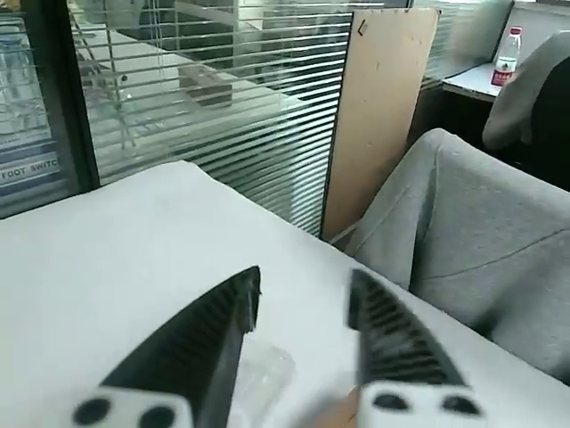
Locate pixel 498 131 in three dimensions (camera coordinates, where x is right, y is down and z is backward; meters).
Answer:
(0.411, -0.166, -0.811)

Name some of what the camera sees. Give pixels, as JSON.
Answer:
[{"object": "clear bottle", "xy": [259, 379]}]

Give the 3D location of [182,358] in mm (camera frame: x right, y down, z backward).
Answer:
(-25, 32, -90)

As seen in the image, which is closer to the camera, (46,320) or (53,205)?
(46,320)

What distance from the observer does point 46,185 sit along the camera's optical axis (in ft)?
2.07

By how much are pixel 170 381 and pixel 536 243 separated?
0.44 metres

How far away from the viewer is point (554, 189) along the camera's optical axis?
414 millimetres

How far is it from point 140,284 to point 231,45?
1.615 ft

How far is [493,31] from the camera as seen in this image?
5.566 feet

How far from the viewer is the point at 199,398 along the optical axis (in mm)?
79

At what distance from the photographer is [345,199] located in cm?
132.4

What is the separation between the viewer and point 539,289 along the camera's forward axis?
43.4 centimetres

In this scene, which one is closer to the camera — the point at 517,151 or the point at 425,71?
the point at 517,151

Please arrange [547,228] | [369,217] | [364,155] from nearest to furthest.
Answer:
[547,228]
[369,217]
[364,155]

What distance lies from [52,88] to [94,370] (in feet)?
1.28

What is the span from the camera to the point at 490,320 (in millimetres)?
490

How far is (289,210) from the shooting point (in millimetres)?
1168

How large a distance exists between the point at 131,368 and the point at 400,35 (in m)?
1.22
